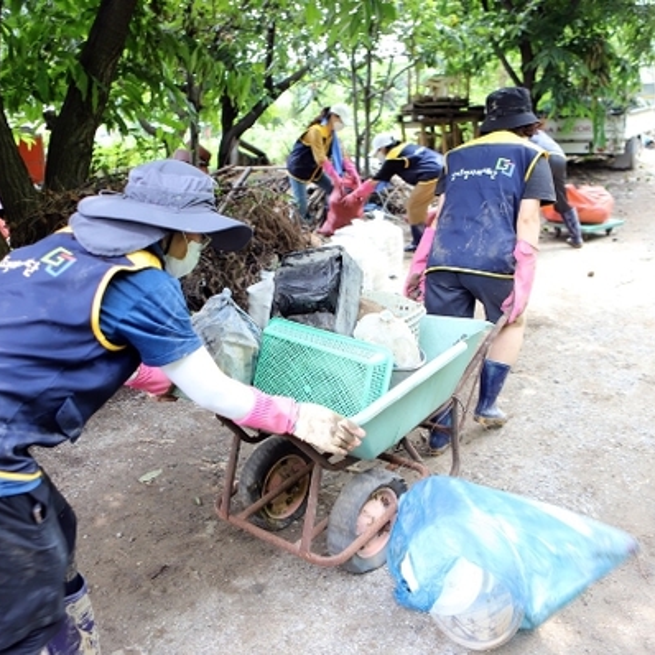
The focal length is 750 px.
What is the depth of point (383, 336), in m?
3.020
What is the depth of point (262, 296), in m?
3.131
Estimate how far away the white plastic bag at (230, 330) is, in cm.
286.3
